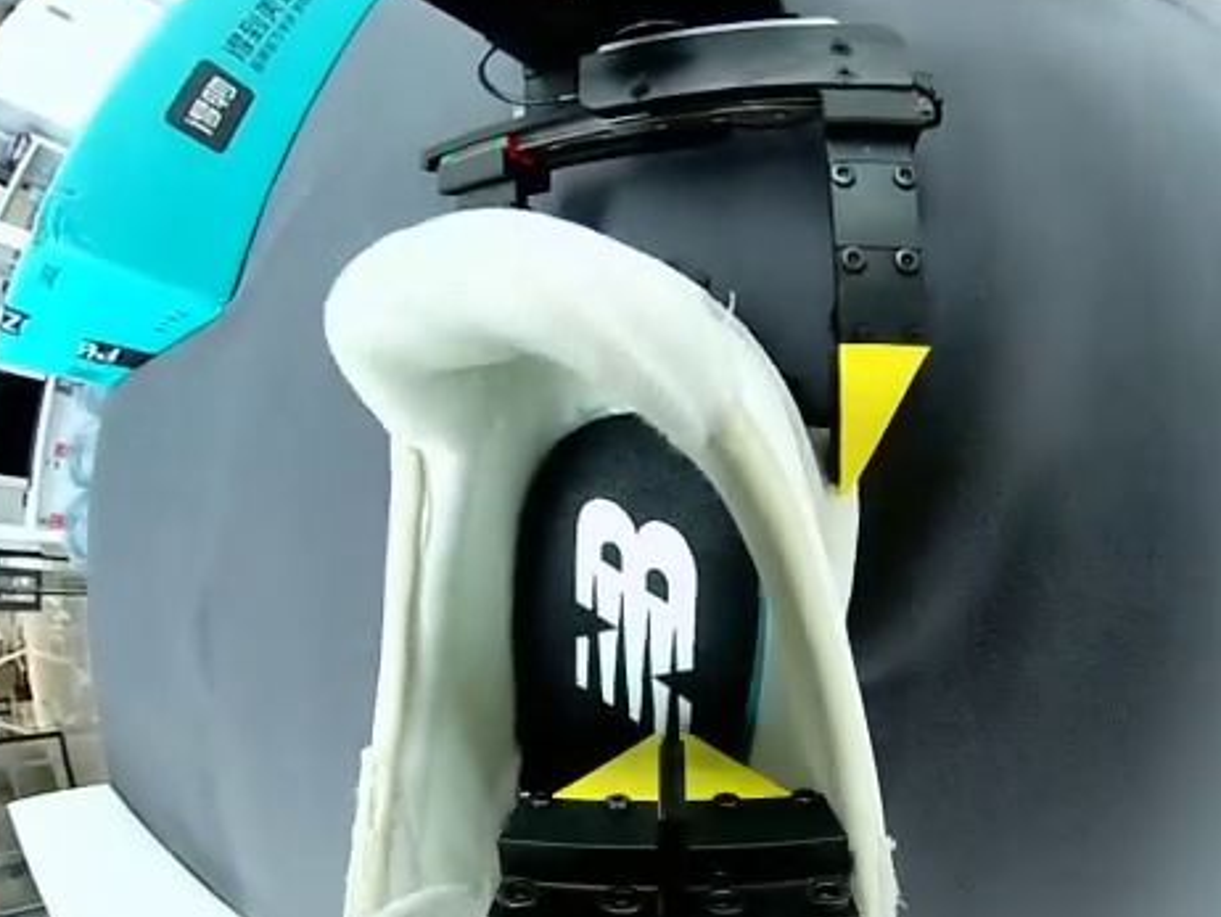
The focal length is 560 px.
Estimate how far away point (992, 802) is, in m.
0.131
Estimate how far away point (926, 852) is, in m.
0.135
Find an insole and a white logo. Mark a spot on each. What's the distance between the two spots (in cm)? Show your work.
Insole: pixel (635, 572), depth ≈ 12.3 cm
White logo: pixel (654, 619), depth ≈ 12.2 cm
Difference in the image plane ≈ 1.1 cm
Depth difference = 12.3 − 12.2 = 0.1 cm
Distance = √(difference in the image plane² + depth difference²) = √(1.1² + 0.1²) = 1.1 cm
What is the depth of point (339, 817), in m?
0.192
